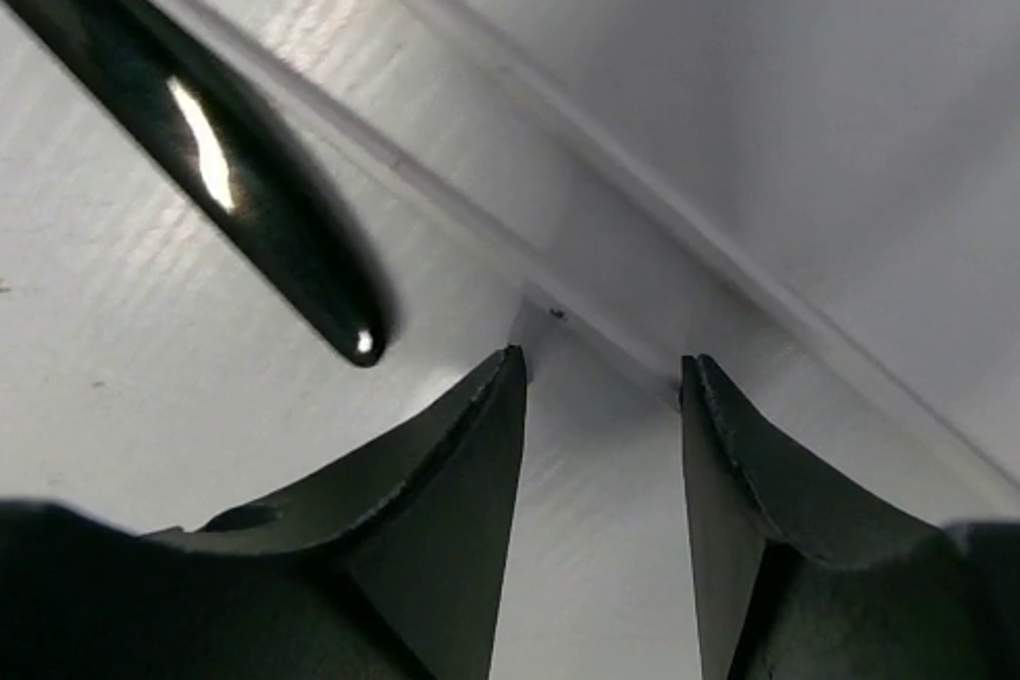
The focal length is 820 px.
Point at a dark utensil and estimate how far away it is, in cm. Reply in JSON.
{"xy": [196, 132], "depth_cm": 12.4}
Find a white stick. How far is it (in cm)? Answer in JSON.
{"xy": [658, 194], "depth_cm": 13.8}
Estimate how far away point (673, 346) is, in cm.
15.0
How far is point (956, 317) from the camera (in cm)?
15.2
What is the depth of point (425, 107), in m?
0.13
